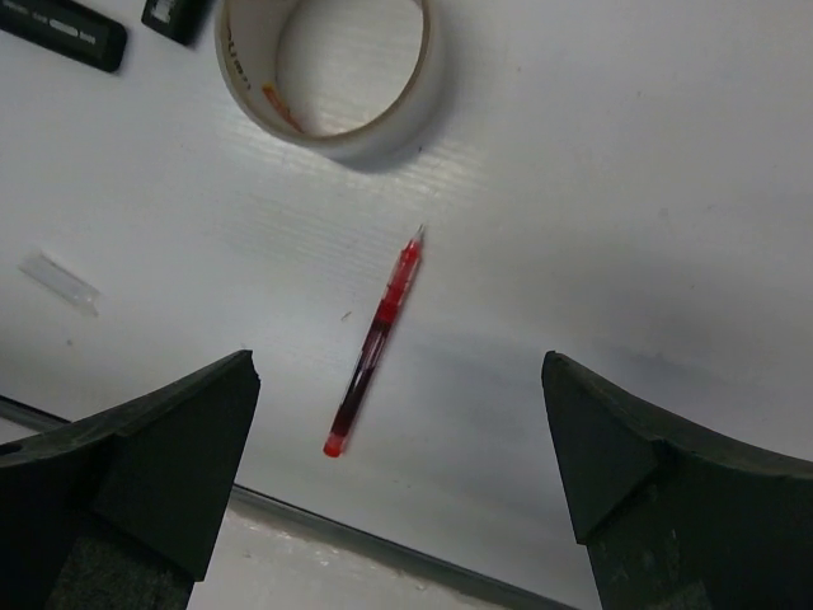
Q1. Operator question: is the thin red pen near (376, 343) on the right of the gripper? Reply YES or NO.
A1. NO

Q2. Going 11 centimeters along the direction the fingers point: short of the thin red pen near (376, 343) still? Reply YES or NO.
A2. NO

